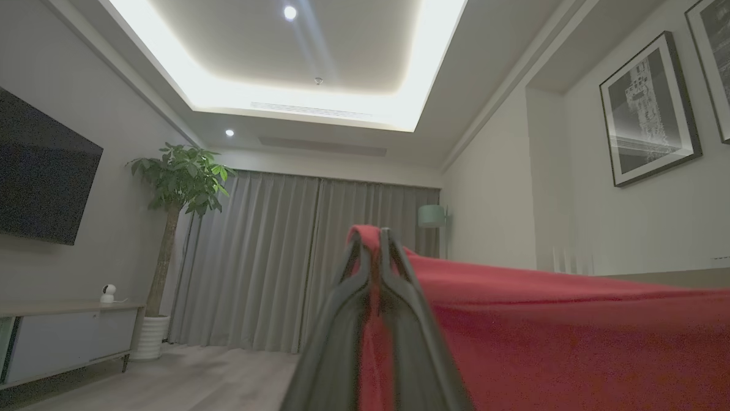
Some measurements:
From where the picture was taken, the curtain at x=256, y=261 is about 346cm away.
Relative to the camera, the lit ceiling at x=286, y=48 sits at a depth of 240cm.
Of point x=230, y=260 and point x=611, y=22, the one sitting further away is point x=230, y=260.
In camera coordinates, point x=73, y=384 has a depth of 178cm.
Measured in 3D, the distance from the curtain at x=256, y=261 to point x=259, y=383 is 151cm.
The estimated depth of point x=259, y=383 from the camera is 218cm.
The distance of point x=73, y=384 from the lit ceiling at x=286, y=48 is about 273cm.
